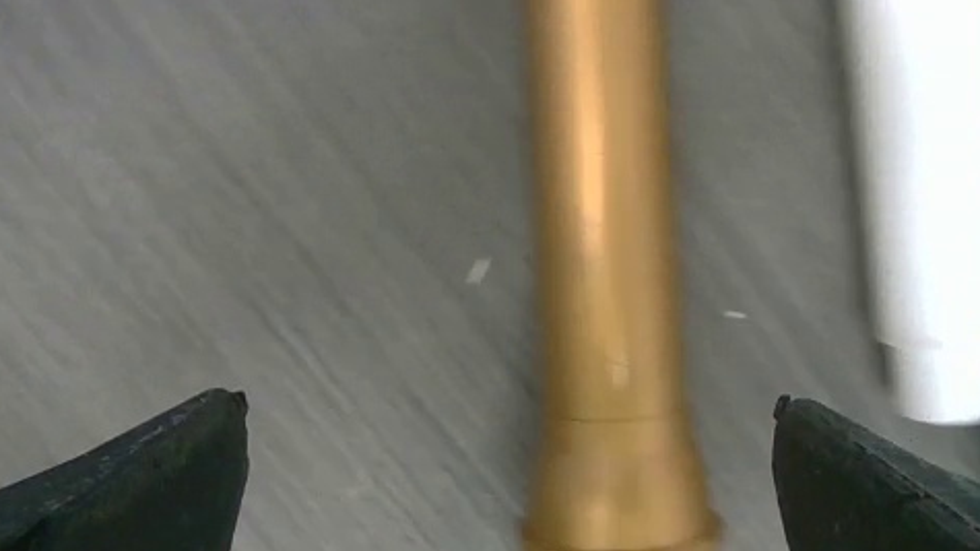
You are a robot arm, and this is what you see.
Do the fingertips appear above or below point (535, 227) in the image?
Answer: The fingertips appear below point (535, 227) in the image.
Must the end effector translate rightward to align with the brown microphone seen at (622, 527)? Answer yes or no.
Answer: yes
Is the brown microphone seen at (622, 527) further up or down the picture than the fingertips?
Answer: The brown microphone seen at (622, 527) is further down in the picture.
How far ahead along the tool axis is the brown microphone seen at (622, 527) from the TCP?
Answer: That'd be 1 centimetre.
